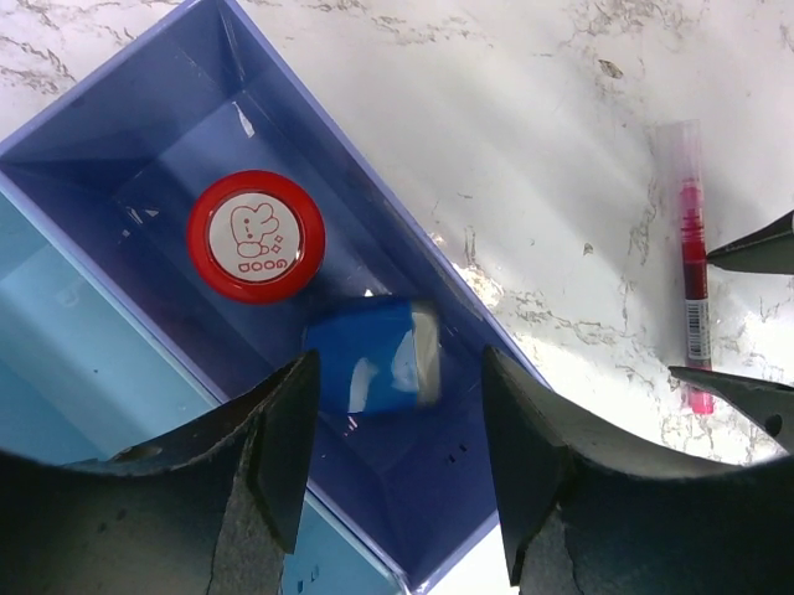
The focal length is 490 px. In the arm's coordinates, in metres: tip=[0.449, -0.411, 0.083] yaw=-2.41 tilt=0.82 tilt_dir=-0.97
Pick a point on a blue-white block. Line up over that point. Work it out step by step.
Blue-white block: at (372, 370)
Spot straight below the gripper: (389, 346)
Offset right in the picture ≈ -0.007 m
Offset up in the picture ≈ -0.009 m
Picture right, in the arm's axes = (cos(yaw), sin(yaw)) = (cos(-2.41), sin(-2.41)) = (-0.744, -0.668)
Picture up, in the arm's axes = (-sin(yaw), cos(yaw)) = (0.668, -0.744)
Move = offset right × picture right + offset up × picture up = -0.007 × (-0.744, -0.668) + (-0.009) × (0.668, -0.744) = (-0.001, 0.011) m
New position = tip + move = (0.449, -0.411) + (-0.001, 0.011) = (0.448, -0.400) m
Length of the move = √((-0.001)² + 0.011²) = 0.011 m
Already lined up (within 0.02 m)? 0.011 < 0.02, so yes
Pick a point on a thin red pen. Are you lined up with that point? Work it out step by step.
Thin red pen: at (692, 285)
Spot straight below the gripper: (389, 346)
Offset right in the picture ≈ 0.150 m
Offset up in the picture ≈ 0.019 m
Picture right, in the arm's axes = (cos(yaw), sin(yaw)) = (cos(-2.41), sin(-2.41)) = (-0.744, -0.668)
Picture up, in the arm's axes = (-sin(yaw), cos(yaw)) = (0.668, -0.744)
Move = offset right × picture right + offset up × picture up = 0.150 × (-0.744, -0.668) + 0.019 × (0.668, -0.744) = (-0.099, -0.114) m
New position = tip + move = (0.449, -0.411) + (-0.099, -0.114) = (0.350, -0.525) m
Length of the move = √((-0.099)² + (-0.114)²) = 0.151 m
Lined up (within 0.02 m)? 0.151 ≥ 0.02, so no
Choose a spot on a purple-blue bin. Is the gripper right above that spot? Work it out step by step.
Purple-blue bin: at (112, 136)
Spot straight below the gripper: (389, 346)
Offset right in the picture ≈ -0.087 m
Offset up in the picture ≈ 0.068 m
Picture right, in the arm's axes = (cos(yaw), sin(yaw)) = (cos(-2.41), sin(-2.41)) = (-0.744, -0.668)
Picture up, in the arm's axes = (-sin(yaw), cos(yaw)) = (0.668, -0.744)
Move = offset right × picture right + offset up × picture up = -0.087 × (-0.744, -0.668) + 0.068 × (0.668, -0.744) = (0.110, 0.008) m
New position = tip + move = (0.449, -0.411) + (0.110, 0.008) = (0.559, -0.403) m
Length of the move = √(0.110² + 0.008²) = 0.110 m
Lined up (within 0.02 m)? 0.110 ≥ 0.02, so no
